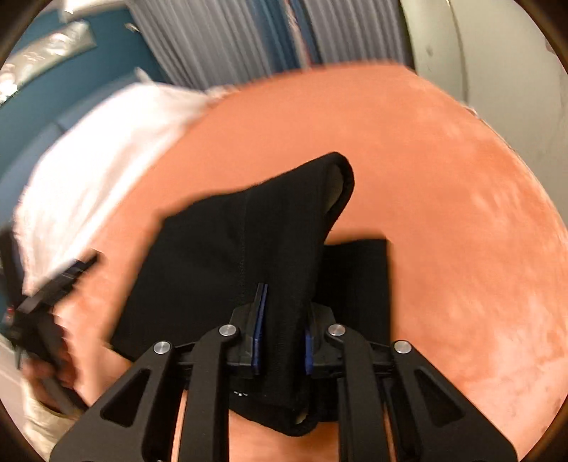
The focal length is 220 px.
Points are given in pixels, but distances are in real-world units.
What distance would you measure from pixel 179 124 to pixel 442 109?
1074mm

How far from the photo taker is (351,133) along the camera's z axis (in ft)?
1.45

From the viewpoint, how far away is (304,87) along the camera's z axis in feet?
2.67

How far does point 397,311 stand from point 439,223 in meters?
0.14

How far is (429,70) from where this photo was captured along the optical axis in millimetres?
1485

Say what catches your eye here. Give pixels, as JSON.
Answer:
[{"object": "black pants", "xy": [241, 256]}]

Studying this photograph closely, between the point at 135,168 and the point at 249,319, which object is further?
the point at 135,168

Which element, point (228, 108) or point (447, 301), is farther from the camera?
point (228, 108)

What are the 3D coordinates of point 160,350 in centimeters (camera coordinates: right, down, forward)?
(-4.5, 4.4, 6.2)

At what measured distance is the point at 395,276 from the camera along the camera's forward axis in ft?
0.72

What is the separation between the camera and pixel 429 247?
8.87 inches

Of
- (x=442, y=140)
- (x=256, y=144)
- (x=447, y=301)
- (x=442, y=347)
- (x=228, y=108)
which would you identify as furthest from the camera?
(x=228, y=108)

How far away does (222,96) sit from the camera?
1188mm

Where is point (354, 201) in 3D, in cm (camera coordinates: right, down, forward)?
(10.6, -4.2, 31.2)

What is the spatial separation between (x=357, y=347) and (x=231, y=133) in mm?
719

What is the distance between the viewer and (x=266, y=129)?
0.58m

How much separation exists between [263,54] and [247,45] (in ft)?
0.57

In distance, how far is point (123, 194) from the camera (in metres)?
0.64
